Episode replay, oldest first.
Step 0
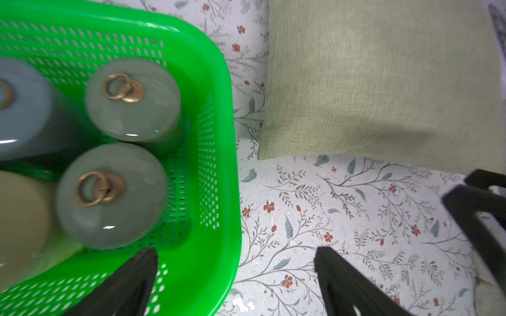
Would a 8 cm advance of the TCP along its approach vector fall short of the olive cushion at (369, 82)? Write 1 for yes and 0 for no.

1

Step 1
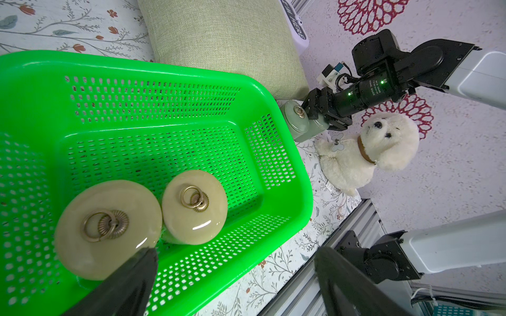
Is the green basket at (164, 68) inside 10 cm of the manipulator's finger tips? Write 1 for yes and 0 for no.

0

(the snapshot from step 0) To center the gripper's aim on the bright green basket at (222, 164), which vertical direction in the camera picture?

The gripper should go up.

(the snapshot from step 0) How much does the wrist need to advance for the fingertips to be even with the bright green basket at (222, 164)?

Something like 7.6 cm.

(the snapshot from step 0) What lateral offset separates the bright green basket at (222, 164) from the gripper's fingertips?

1.7 cm left.

